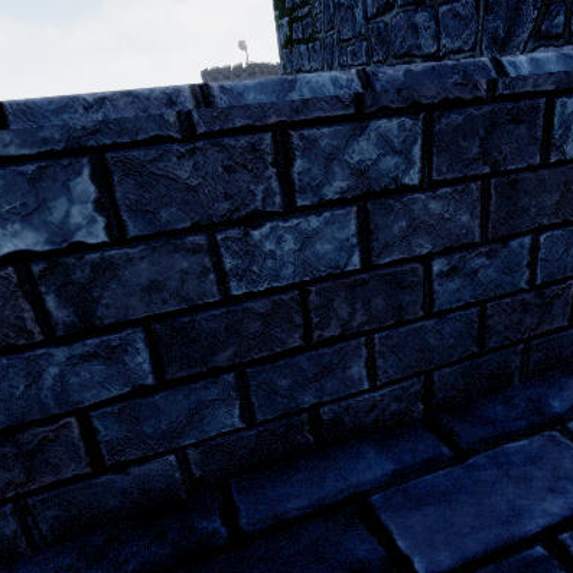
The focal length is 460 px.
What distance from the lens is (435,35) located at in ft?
13.5

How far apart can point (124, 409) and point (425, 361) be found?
33.1 inches

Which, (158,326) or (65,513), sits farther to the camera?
(65,513)

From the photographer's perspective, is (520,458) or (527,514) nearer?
(527,514)

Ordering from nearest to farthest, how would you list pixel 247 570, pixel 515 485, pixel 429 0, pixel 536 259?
pixel 247 570 < pixel 515 485 < pixel 536 259 < pixel 429 0

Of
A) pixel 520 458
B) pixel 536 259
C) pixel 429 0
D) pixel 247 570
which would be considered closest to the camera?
pixel 247 570

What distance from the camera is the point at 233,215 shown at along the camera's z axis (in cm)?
107

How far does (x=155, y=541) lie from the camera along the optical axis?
1.16 m

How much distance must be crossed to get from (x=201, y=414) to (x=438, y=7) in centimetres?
422

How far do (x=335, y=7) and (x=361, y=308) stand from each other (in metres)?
5.95

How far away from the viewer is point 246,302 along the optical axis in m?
1.14

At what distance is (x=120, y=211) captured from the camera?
3.29 feet

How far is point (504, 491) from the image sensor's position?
113 cm

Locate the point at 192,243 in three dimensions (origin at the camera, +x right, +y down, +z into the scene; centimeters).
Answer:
(-21, -9, 106)

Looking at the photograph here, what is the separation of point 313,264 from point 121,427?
618 mm

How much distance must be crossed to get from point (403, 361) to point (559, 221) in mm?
636

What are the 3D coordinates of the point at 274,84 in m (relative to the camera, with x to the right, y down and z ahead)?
(-0.02, -0.44, 1.04)

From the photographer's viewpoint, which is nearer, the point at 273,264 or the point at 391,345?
the point at 273,264

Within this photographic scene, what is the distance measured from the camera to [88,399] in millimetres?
1113

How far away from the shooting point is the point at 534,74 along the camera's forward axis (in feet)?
3.81

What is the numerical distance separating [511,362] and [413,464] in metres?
0.51

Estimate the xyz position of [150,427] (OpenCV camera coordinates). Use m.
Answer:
(-0.34, 0.36, 1.18)

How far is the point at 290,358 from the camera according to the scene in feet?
4.04
